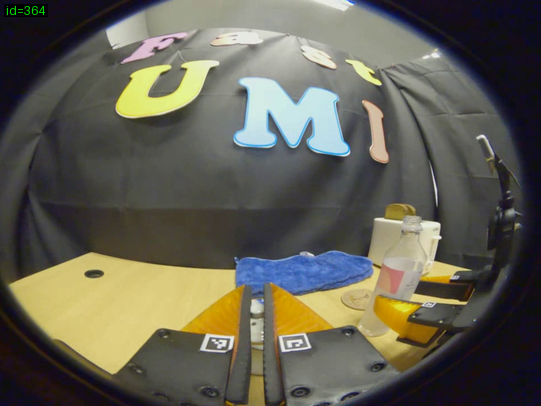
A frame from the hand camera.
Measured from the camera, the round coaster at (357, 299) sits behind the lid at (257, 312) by 0.201 m.
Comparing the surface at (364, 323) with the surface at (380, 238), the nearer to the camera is the surface at (364, 323).
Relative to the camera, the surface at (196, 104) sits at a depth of 0.431 m.
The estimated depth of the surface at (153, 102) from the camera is 0.369 m.
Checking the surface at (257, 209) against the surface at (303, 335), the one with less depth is the surface at (303, 335).
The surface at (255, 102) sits 0.480 m from the camera.
